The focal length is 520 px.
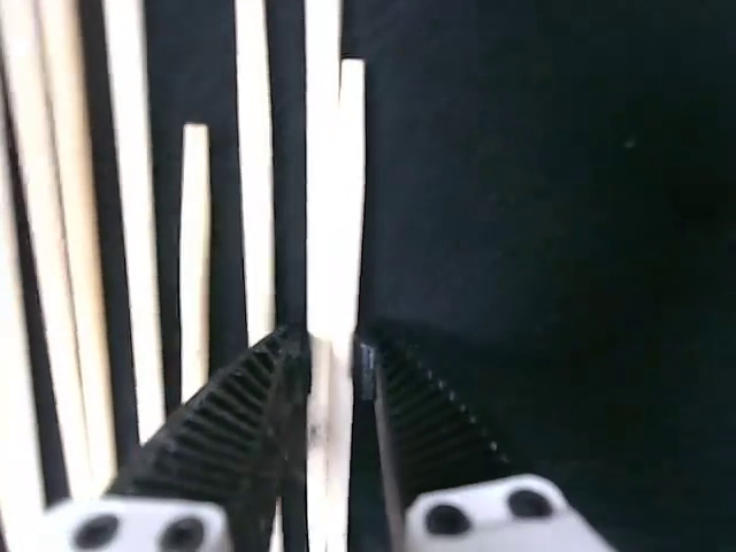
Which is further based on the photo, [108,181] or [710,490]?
[710,490]

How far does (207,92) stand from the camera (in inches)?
3.95

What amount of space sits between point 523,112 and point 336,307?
0.188 feet

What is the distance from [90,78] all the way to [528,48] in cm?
8.3

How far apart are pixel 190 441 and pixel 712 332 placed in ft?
0.382

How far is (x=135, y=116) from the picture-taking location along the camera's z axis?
0.333 ft

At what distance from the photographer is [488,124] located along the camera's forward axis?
3.98 inches

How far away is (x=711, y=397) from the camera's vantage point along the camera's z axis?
0.130 m

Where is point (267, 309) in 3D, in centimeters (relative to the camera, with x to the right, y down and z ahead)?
(-2.6, 0.8, 11.9)

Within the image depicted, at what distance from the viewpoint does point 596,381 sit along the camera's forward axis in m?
0.127

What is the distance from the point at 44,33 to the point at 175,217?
40mm

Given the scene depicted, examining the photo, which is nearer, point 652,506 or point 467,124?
point 467,124

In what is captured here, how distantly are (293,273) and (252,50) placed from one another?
0.046 metres

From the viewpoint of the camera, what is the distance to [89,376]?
0.414ft

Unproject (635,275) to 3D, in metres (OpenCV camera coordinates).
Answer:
(0.057, 0.000, 0.115)

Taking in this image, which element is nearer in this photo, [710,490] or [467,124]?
[467,124]

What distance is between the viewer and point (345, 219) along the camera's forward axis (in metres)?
0.110

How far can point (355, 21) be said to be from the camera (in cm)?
9.4

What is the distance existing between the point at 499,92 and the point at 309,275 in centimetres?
5.5

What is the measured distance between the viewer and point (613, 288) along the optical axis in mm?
117

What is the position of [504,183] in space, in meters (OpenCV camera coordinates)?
(0.026, -0.019, 0.106)
